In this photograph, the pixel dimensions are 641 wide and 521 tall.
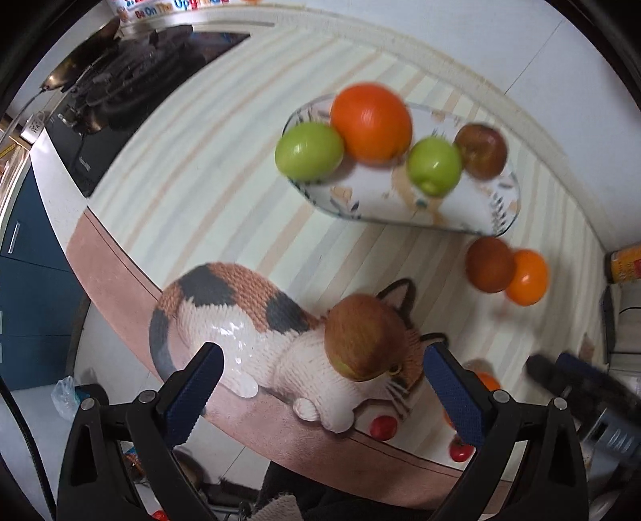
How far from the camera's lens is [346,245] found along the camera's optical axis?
0.228m

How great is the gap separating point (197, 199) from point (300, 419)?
0.810ft

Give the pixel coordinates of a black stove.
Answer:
(132,92)

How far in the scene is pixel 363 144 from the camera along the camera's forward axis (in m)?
0.186

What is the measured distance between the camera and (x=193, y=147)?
24.1 cm

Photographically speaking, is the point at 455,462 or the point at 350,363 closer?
the point at 350,363

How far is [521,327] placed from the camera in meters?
0.222

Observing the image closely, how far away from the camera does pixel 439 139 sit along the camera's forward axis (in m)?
0.189

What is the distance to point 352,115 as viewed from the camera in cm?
17.7

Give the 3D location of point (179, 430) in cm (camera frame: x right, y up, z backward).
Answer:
(-4.8, -5.3, -6.0)

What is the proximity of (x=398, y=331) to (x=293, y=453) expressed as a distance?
0.546ft

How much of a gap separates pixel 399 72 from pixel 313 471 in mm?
533

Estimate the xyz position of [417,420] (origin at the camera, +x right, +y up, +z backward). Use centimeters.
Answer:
(9.7, -15.1, -20.6)

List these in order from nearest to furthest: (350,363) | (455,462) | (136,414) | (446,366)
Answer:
(136,414) → (446,366) → (350,363) → (455,462)

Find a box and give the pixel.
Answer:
(625, 265)

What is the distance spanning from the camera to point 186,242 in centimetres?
22.5

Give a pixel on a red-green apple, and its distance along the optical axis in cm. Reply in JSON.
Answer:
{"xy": [367, 341], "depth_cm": 15.5}

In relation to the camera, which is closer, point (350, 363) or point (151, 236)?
point (350, 363)

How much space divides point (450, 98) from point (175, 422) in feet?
1.463

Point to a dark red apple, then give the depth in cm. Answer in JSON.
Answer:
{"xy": [483, 150], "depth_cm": 18.8}

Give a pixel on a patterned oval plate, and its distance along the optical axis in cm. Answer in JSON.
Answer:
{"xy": [473, 213], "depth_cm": 22.8}

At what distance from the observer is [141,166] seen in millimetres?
236
